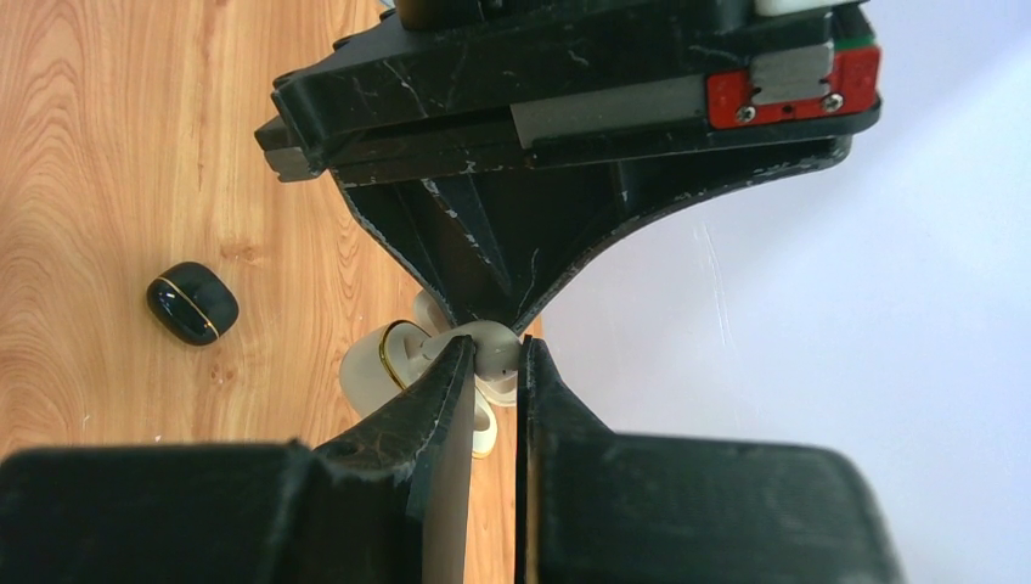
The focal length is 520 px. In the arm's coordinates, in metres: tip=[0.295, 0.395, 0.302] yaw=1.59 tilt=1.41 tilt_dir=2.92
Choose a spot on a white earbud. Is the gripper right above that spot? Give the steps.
White earbud: pixel (494, 346)
Where the gripper would land: (387, 373)
Error right in the picture ≈ -0.002 m
Error up in the picture ≈ 0.000 m
Picture right, in the arm's axes = (cos(yaw), sin(yaw)) = (cos(1.59), sin(1.59)) = (-0.019, 1.000)
Picture up, in the arm's axes = (-sin(yaw), cos(yaw)) = (-1.000, -0.019)
Move = error right * picture right + error up * picture up = -0.002 * (-0.019, 1.000) + 0.000 * (-1.000, -0.019) = (0.000, -0.002) m
Target = tip + move = (0.295, 0.395) + (0.000, -0.002) = (0.295, 0.393) m
Length of the move = sqrt(0.000^2 + (-0.002)^2) = 0.002 m
Lined up (within 0.02 m)? 0.002 < 0.02, so yes
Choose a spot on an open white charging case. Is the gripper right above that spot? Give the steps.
Open white charging case: pixel (371, 370)
Where the gripper would land: (387, 373)
Error right in the picture ≈ -0.003 m
Error up in the picture ≈ 0.000 m
Picture right, in the arm's axes = (cos(yaw), sin(yaw)) = (cos(1.59), sin(1.59)) = (-0.019, 1.000)
Picture up, in the arm's axes = (-sin(yaw), cos(yaw)) = (-1.000, -0.019)
Move = error right * picture right + error up * picture up = -0.003 * (-0.019, 1.000) + 0.000 * (-1.000, -0.019) = (0.000, -0.003) m
Target = tip + move = (0.295, 0.395) + (0.000, -0.003) = (0.295, 0.392) m
Length of the move = sqrt(0.000^2 + (-0.003)^2) = 0.003 m
Lined up (within 0.02 m)? 0.003 < 0.02, so yes
